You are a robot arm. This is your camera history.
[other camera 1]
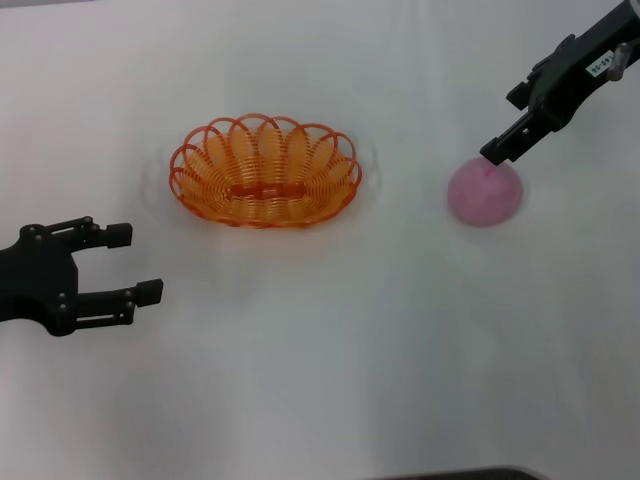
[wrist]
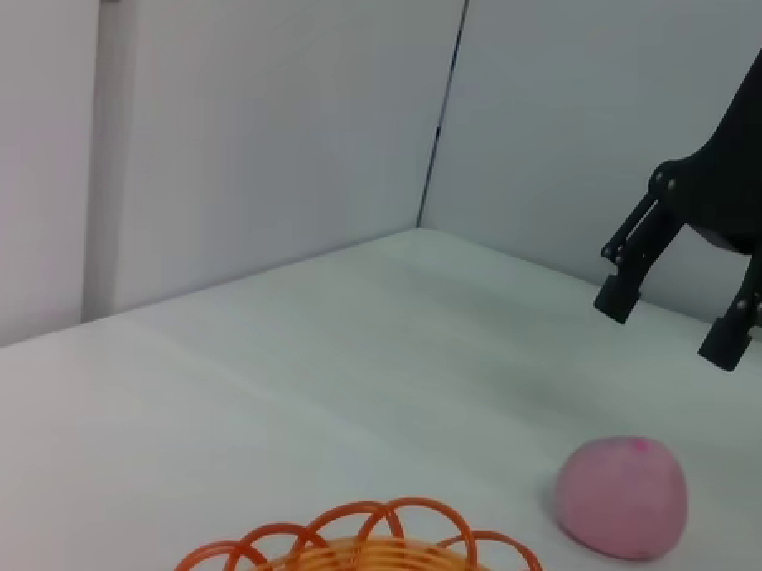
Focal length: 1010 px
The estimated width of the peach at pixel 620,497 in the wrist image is 0.07 metres.
